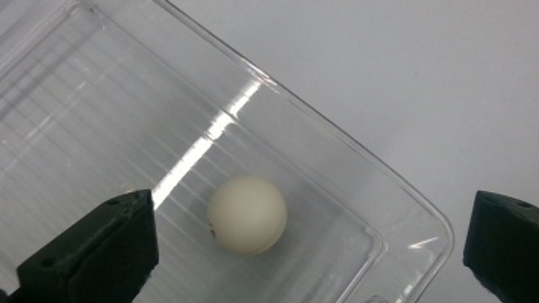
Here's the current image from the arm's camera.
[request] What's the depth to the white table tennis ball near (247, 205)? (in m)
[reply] It's roughly 0.168 m from the lens.
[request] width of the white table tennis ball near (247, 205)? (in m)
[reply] Maybe 0.041 m.
